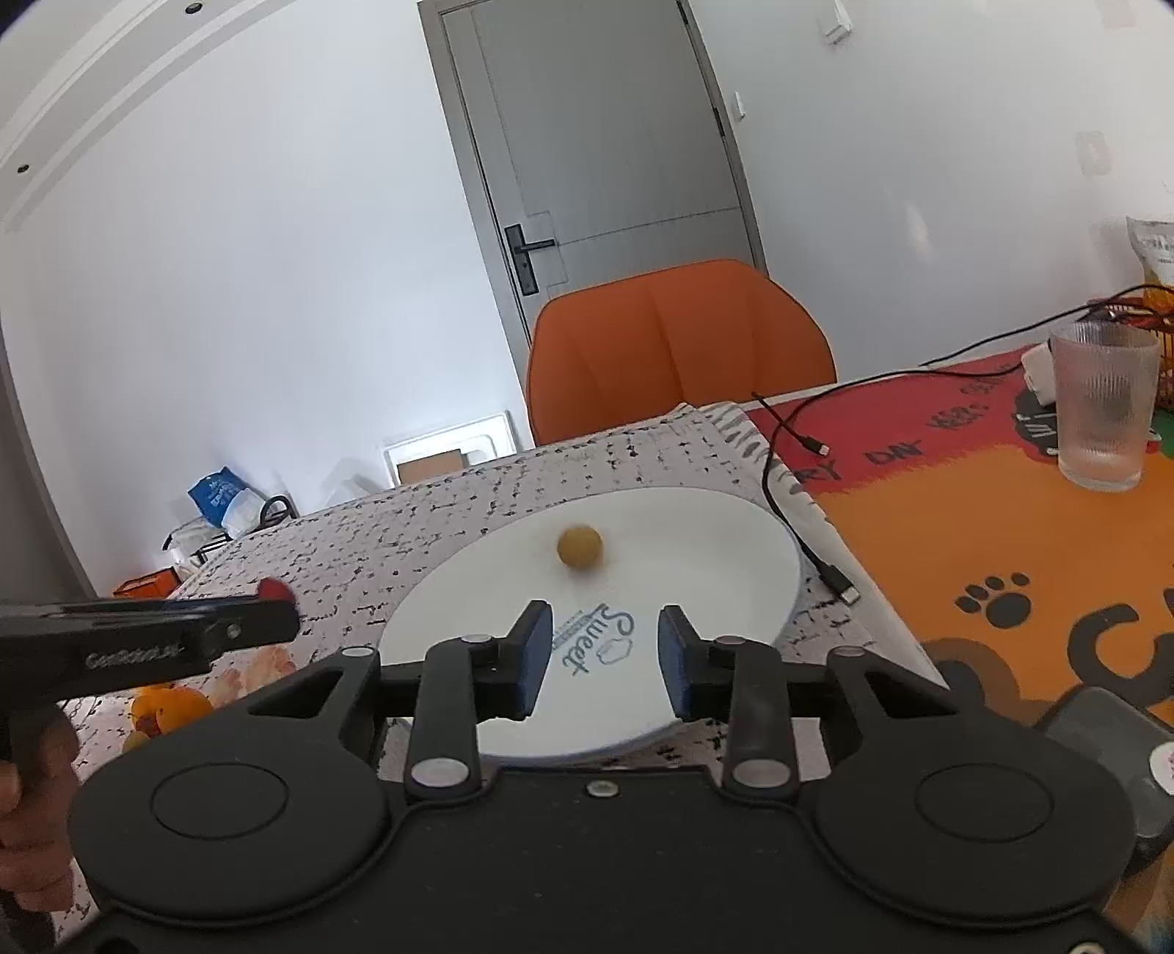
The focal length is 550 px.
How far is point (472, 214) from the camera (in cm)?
157.3
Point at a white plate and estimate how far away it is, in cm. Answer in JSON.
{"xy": [703, 551], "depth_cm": 29.0}
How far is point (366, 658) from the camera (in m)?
0.085
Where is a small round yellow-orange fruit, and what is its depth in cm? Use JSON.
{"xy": [580, 544], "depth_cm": 31.6}
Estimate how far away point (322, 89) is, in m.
1.350
